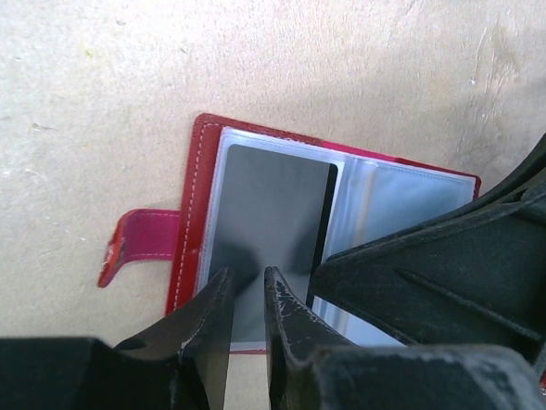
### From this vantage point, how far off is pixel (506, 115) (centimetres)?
20.9

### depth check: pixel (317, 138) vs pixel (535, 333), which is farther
pixel (317, 138)

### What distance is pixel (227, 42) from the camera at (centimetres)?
15.3

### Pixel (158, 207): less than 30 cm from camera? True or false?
true

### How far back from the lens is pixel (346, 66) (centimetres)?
17.2

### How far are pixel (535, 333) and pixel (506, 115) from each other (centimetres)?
14.1

